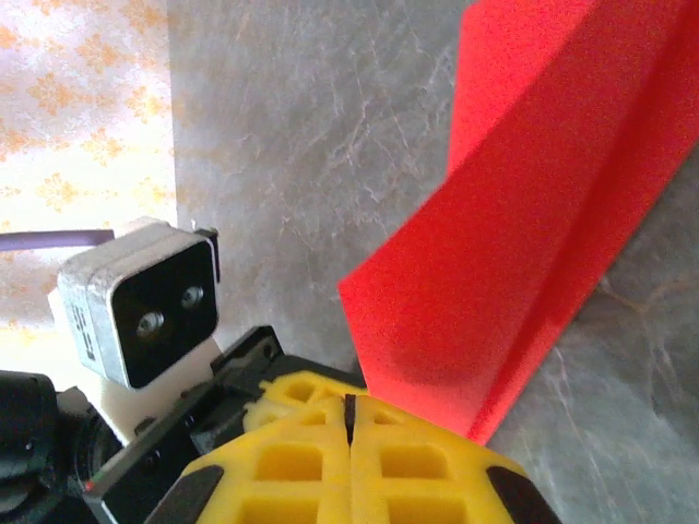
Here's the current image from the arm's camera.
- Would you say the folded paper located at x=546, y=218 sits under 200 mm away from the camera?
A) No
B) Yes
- B)
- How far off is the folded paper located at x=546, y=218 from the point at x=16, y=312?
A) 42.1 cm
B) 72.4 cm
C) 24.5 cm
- B)
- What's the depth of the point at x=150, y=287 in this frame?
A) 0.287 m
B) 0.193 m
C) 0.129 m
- C)
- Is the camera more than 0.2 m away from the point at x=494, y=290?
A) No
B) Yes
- A)
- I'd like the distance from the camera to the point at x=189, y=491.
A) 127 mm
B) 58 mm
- B)
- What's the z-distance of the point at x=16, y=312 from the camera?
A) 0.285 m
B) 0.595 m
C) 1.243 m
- B)
